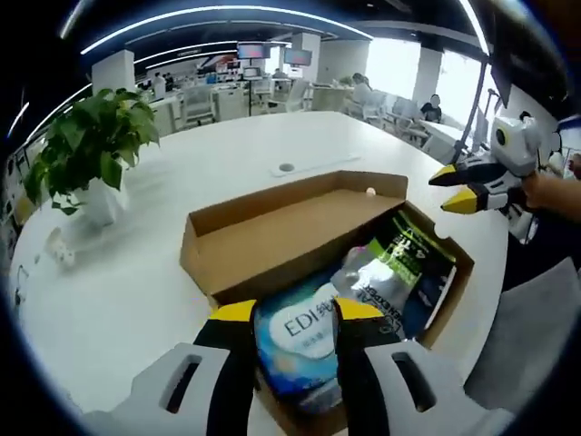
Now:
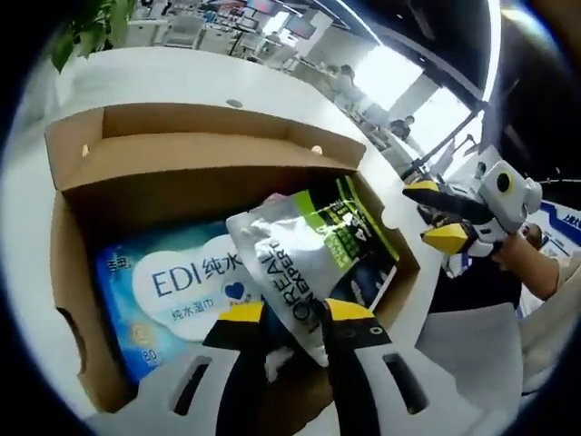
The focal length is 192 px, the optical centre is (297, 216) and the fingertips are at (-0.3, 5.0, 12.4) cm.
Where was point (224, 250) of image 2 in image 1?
[329, 294]
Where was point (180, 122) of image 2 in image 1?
[256, 208]
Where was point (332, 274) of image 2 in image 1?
[404, 291]
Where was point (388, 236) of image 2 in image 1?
[443, 246]
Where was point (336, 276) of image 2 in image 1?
[407, 291]
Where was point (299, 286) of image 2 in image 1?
[383, 305]
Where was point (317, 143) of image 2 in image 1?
[369, 185]
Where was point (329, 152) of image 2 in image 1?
[381, 191]
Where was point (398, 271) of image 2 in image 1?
[457, 270]
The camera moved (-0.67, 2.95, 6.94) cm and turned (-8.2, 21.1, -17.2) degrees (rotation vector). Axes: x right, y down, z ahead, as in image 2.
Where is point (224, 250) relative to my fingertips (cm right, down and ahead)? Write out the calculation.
Match in image 1: (329, 294)
Lens distortion: too large to triangulate
Depth ≈ 14.8 cm
Right of the camera ≈ -5.9 cm
Down from the camera ≈ 2.8 cm
From the fingertips = (right, down, depth) - fingertips = (-5.9, 2.8, 14.8) - (-0.3, 5.0, 12.4) = (-5.6, -2.2, 2.4) cm
Is that point where the fingertips would close? no
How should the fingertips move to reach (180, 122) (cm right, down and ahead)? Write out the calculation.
Match in image 1: (256, 208)
Lens distortion: too large to triangulate
Depth ≈ 18.7 cm
Right of the camera ≈ -14.7 cm
Down from the camera ≈ -11.8 cm
From the fingertips = (right, down, depth) - fingertips = (-14.7, -11.8, 18.7) - (-0.3, 5.0, 12.4) = (-14.4, -16.8, 6.3) cm
Is that point where the fingertips would close? no
